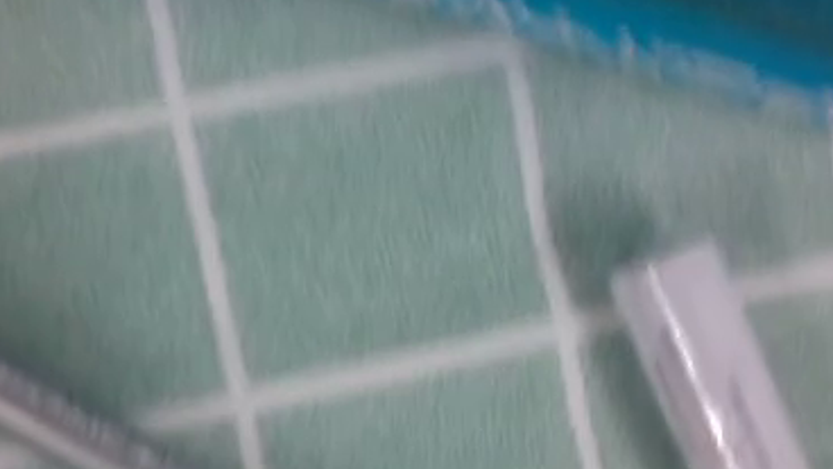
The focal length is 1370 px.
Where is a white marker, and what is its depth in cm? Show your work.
Location: (709, 388)
Edges: (666, 421), (771, 378)
Size in pixels = √((771 - 666)² + (421 - 378)²) = 113 px
Actual size ≈ 1.8 cm
Depth = focal length · actual size / size in pixels = 1370 · 1.8 / 113 = 21.8 cm
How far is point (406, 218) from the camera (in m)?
0.213
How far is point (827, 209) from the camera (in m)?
0.225
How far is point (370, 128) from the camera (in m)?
0.213
